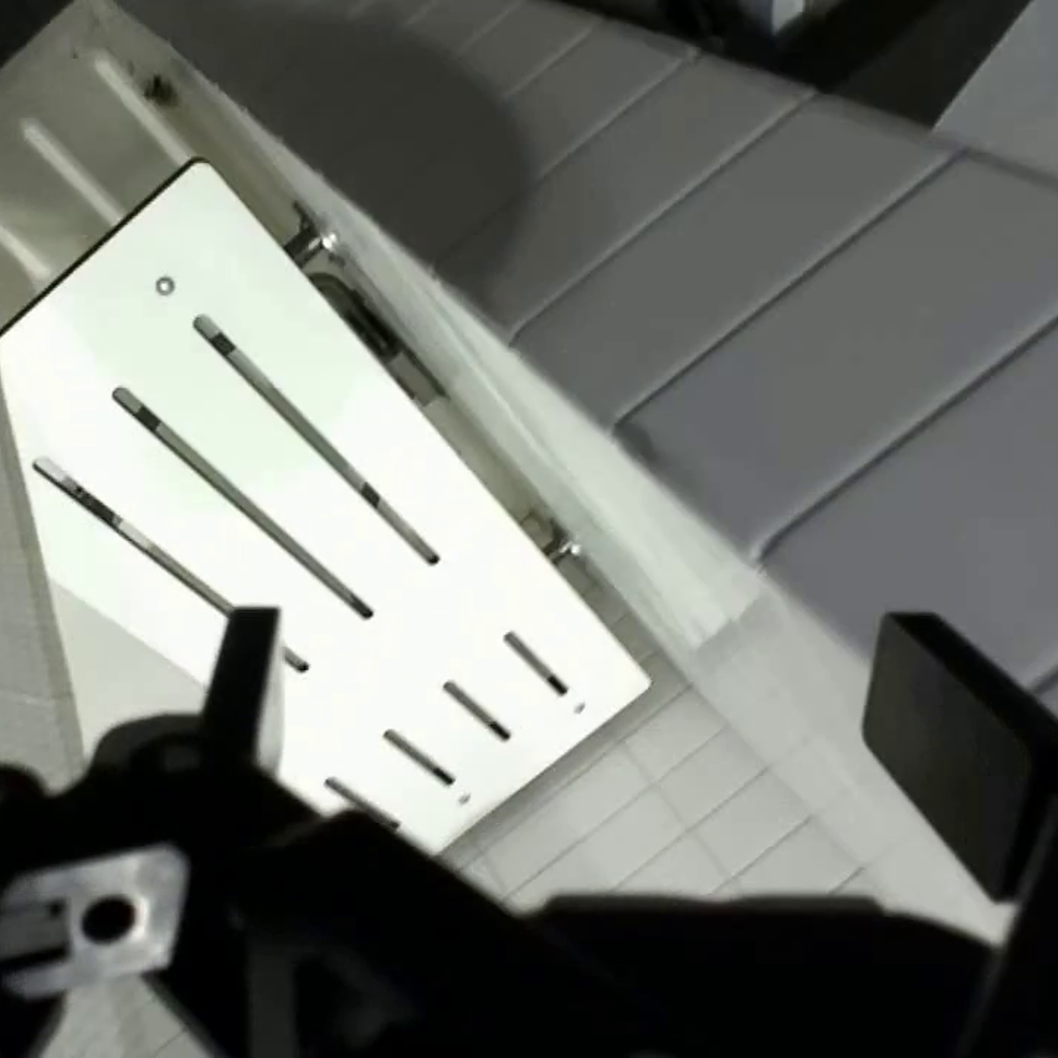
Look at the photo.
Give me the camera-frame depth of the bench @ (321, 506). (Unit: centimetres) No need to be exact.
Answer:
It's 103 cm away.
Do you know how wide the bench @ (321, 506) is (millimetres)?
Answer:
Something like 345 mm.
